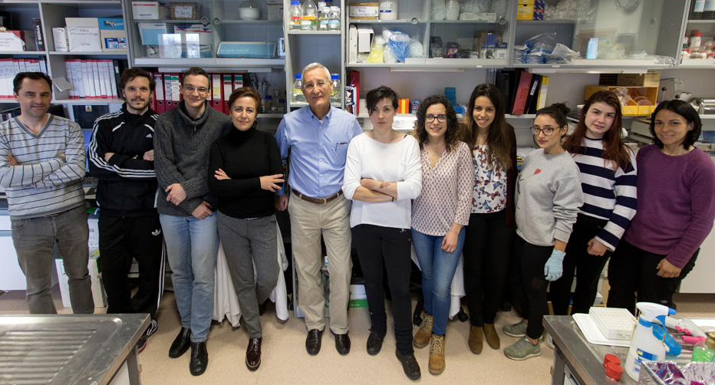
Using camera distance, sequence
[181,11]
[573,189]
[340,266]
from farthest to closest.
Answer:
[181,11], [340,266], [573,189]

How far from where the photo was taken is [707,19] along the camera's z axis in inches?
122

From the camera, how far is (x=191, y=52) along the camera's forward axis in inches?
122

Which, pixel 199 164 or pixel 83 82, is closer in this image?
pixel 199 164

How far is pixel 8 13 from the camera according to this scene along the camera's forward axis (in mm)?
3271

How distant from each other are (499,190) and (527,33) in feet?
5.23

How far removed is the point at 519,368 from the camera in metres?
2.47

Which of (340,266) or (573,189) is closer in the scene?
(573,189)

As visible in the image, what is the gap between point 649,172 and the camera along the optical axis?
7.23 ft

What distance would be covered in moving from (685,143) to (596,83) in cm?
152

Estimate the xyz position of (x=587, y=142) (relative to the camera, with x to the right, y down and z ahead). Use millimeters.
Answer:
(1211, -265, 2299)

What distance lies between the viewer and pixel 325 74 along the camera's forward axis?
92.1 inches

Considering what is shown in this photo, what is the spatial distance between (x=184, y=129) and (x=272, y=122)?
1070 mm

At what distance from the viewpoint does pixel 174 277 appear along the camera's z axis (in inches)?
98.7

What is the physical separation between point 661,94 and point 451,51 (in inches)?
67.8

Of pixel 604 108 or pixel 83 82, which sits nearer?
pixel 604 108

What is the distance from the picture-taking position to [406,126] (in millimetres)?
3025

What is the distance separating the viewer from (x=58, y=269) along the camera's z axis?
115 inches

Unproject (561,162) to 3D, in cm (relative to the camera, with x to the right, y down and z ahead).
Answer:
(103, -15, 219)

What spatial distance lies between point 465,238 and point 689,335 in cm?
119

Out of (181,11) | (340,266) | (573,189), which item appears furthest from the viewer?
(181,11)

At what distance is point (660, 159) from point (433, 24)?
169cm

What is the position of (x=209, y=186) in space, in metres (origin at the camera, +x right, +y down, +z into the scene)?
(-0.78, -0.03, 2.28)
